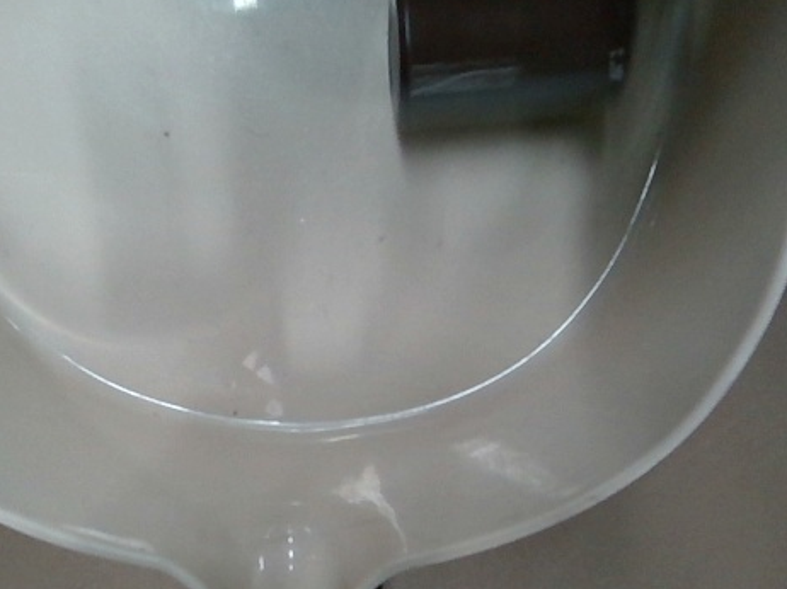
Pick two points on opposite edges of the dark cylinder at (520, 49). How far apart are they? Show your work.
Real size ≈ 6.0 cm
Opposite edges: (392, 61), (631, 39)
Size in pixels = √((631 - 392)² + (61 - 39)²) = 240 px
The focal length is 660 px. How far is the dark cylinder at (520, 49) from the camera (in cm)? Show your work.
Distance = focal length · real size / size in pixels = 660 · 6.0 / 240 = 16.5 cm
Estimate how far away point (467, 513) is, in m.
0.161
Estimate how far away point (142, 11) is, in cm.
17.3
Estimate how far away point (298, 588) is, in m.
0.148
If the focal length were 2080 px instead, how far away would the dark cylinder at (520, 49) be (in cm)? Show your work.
Distance = focal length · real size / size in pixels = 2080 · 6.0 / 240 = 52.0 cm
